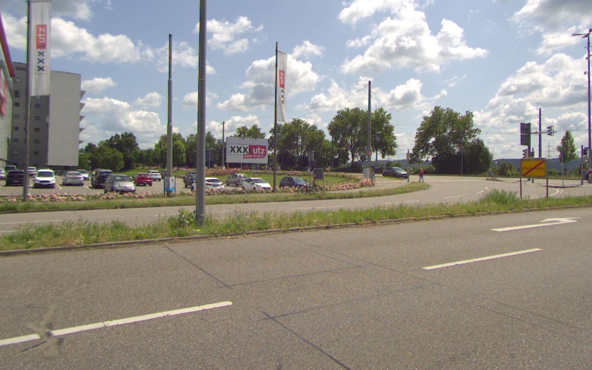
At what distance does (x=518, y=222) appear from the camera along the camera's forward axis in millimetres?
10502

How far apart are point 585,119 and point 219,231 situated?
149 feet

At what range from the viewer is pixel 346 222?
973 centimetres

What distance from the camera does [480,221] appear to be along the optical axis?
1045cm

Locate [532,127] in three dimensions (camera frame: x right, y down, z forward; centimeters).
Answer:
(2665, -636, 4786)

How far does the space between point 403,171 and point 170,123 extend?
36904mm

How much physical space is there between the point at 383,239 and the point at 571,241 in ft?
11.7

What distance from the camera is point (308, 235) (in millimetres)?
8039

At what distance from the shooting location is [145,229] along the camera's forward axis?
768 centimetres

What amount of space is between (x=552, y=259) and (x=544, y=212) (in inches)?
263

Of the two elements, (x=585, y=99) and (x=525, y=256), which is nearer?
(x=525, y=256)

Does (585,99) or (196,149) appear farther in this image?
(585,99)

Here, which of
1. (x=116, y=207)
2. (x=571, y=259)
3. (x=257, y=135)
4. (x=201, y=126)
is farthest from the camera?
(x=257, y=135)

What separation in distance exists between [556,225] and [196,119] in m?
8.72

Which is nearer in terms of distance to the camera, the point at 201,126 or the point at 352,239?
the point at 352,239

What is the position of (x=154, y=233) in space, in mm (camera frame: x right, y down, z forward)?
(-2634, 863, 7570)

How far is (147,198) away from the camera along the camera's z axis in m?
20.3

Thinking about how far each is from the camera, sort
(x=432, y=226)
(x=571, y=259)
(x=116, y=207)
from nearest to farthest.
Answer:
(x=571, y=259) → (x=432, y=226) → (x=116, y=207)

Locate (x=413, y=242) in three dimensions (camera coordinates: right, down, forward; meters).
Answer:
(2.09, 0.99, 7.61)

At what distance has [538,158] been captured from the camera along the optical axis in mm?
15876

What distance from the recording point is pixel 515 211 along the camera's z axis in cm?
1254

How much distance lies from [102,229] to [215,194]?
15777 millimetres

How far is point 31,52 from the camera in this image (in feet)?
70.6
